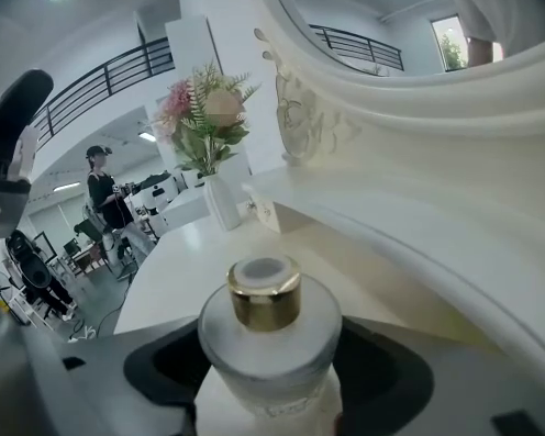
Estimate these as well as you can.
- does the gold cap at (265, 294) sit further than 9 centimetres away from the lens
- no
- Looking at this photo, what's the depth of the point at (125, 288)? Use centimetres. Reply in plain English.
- The distance from the camera to the point at (125, 288) is 153.3 centimetres.
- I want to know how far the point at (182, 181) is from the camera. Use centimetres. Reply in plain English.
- The camera sees the point at (182, 181) at a depth of 239.9 centimetres.
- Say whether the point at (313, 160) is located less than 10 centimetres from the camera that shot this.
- no
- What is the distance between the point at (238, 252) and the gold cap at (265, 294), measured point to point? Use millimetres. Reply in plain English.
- The direct distance between the point at (238, 252) and the gold cap at (265, 294) works out to 222 millimetres.
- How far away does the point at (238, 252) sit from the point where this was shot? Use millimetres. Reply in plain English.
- Seen from the camera, the point at (238, 252) lies at a depth of 260 millimetres.
